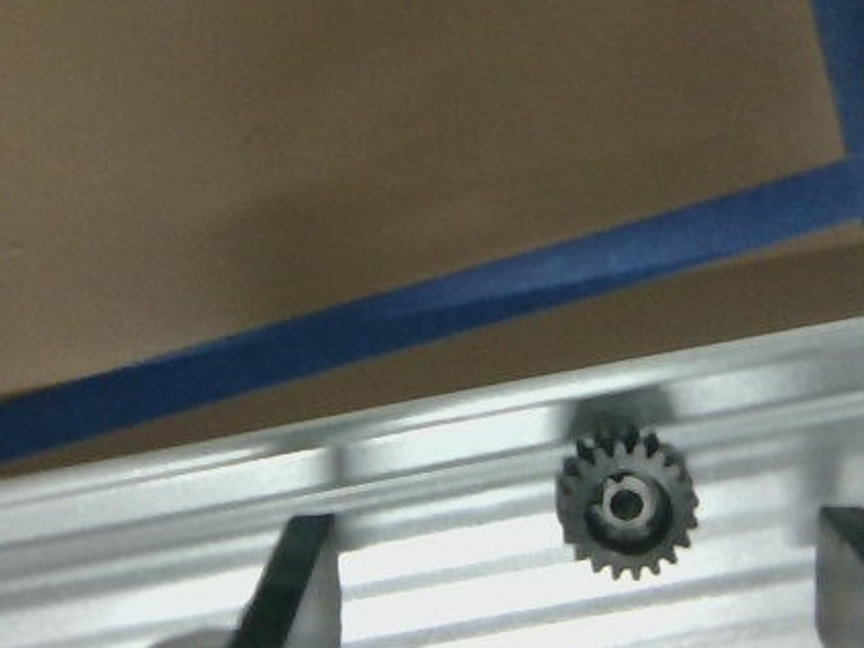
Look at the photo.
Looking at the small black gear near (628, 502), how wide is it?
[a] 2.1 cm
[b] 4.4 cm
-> [a]
